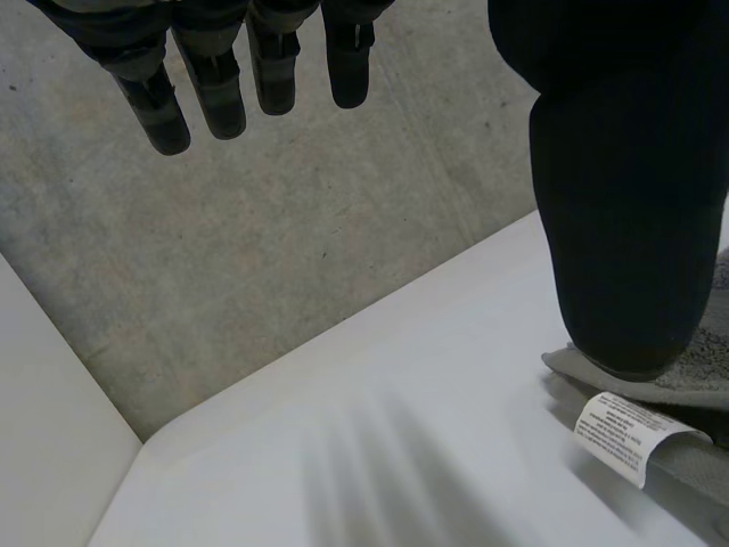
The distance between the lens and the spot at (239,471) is 41 cm.
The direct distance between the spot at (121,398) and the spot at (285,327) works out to 25 cm.
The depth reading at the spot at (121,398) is 63 cm.
